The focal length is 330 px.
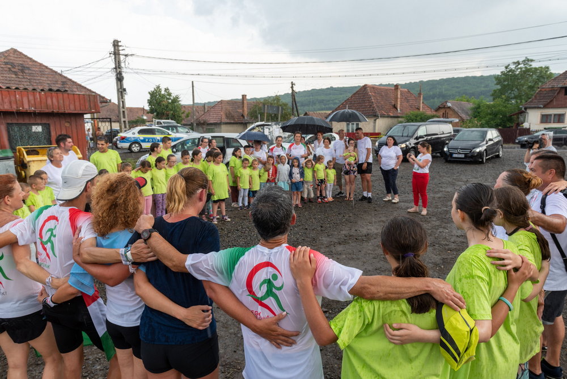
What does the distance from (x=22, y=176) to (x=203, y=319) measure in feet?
29.6

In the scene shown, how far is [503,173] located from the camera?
290 centimetres

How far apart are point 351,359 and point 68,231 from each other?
79.8 inches

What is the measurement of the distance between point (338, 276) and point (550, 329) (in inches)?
99.7

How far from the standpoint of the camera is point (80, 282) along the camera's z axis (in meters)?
2.19

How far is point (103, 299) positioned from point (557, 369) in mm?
5057

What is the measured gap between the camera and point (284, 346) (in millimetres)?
1724

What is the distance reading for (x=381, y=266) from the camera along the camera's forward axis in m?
5.31

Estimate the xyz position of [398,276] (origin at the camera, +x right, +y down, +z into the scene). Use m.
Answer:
(0.57, 0.43, 1.62)

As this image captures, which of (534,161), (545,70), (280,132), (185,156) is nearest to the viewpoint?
(534,161)

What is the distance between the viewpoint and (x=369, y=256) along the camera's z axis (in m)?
5.76

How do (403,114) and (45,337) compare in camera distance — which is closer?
(45,337)

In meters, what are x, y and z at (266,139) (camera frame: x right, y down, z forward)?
(-0.52, -1.55, 10.20)

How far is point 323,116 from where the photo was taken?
48.0 metres

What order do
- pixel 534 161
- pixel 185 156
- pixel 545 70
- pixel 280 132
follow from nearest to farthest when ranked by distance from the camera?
pixel 534 161 < pixel 185 156 < pixel 280 132 < pixel 545 70

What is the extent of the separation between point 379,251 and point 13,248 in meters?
5.21

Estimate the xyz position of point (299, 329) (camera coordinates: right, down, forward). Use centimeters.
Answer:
(8, 73, 172)

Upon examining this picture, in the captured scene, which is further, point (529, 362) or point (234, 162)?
point (234, 162)

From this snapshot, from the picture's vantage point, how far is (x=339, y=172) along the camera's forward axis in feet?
33.8

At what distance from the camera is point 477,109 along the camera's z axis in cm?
4028

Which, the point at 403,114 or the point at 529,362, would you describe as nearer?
the point at 529,362

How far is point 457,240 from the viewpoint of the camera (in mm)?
6371

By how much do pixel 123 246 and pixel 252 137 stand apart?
26.2ft
